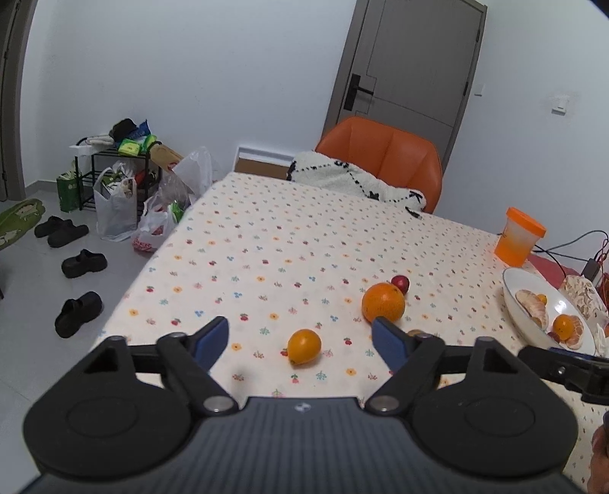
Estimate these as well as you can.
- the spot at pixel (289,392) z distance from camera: 17.7 centimetres
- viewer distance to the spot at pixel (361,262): 34.6 centimetres
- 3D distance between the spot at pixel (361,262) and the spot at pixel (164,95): 172.5 centimetres
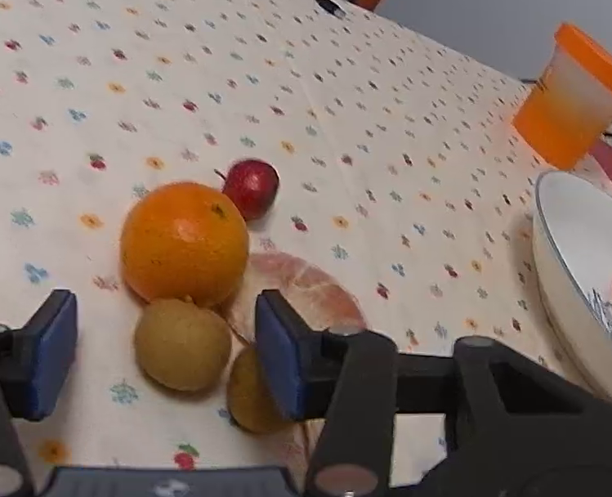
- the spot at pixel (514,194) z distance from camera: 41.0 centimetres
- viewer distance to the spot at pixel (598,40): 112.3 centimetres
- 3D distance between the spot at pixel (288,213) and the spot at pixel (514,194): 21.5 centimetres
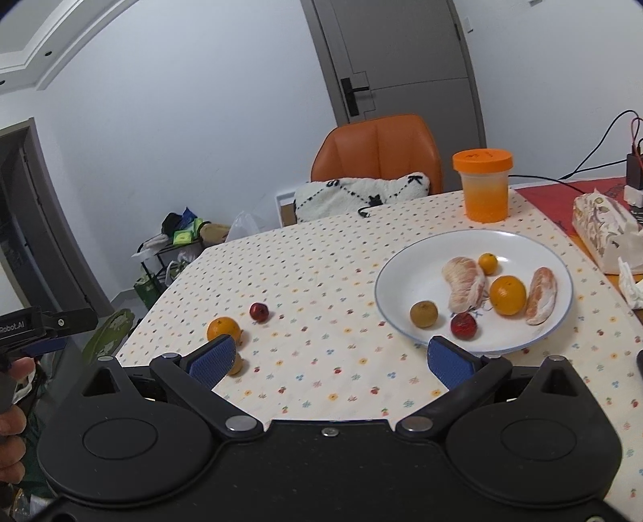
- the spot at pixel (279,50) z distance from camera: 139.9 centimetres
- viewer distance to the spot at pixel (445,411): 6.1 centimetres
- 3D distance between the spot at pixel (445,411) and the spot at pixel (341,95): 177.1 centimetres
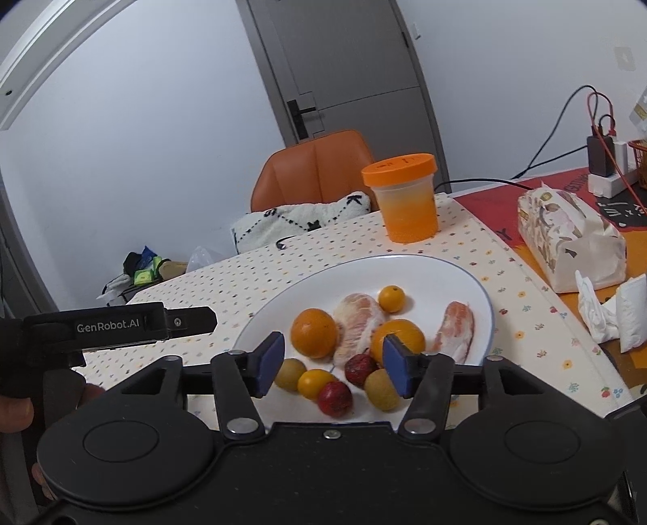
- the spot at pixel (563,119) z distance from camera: 58.8 centimetres
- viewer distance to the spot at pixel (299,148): 99.8 centimetres
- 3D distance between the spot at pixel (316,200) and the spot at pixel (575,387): 93.4 centimetres
